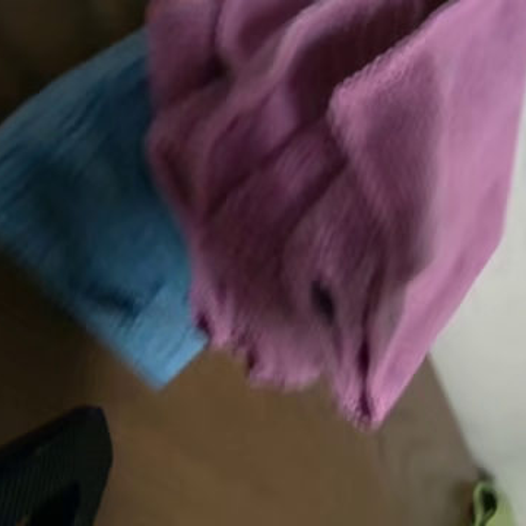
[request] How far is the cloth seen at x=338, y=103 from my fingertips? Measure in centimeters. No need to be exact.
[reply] 7 centimeters
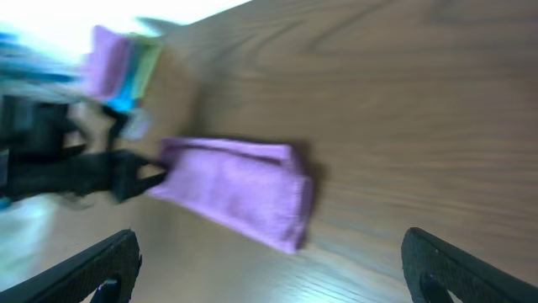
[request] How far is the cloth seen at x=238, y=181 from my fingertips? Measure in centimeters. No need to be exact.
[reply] 26 centimeters
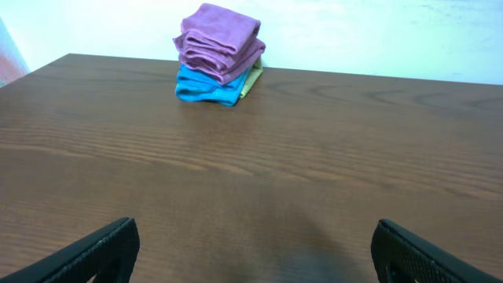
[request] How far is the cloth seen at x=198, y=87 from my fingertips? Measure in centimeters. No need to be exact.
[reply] 39 centimeters
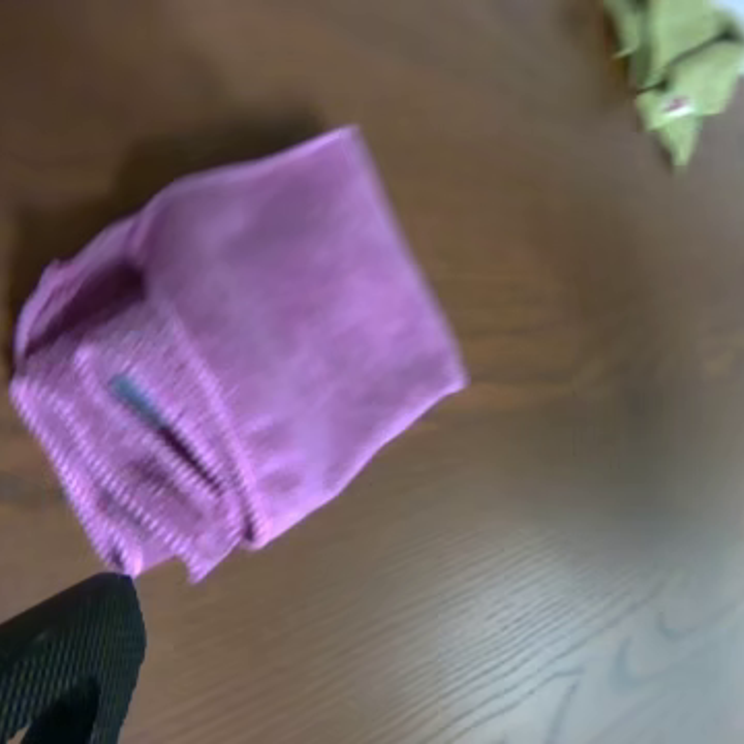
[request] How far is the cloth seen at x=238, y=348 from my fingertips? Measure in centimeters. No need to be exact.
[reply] 14 centimeters
